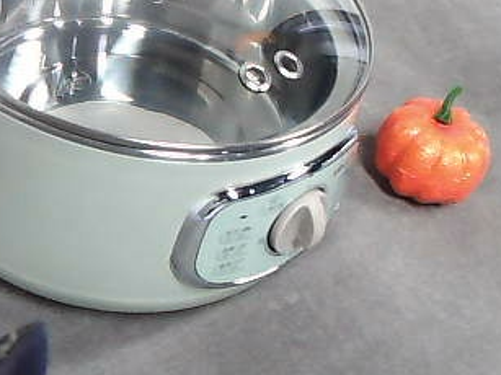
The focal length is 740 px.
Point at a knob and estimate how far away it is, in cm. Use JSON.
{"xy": [299, 229], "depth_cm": 37.3}
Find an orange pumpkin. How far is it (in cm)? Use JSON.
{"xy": [434, 150], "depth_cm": 51.4}
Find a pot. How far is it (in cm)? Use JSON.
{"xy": [129, 66], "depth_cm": 49.4}
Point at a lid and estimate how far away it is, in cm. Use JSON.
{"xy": [227, 13], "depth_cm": 47.7}
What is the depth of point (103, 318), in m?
0.41
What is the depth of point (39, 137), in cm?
30.7
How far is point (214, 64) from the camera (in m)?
0.49
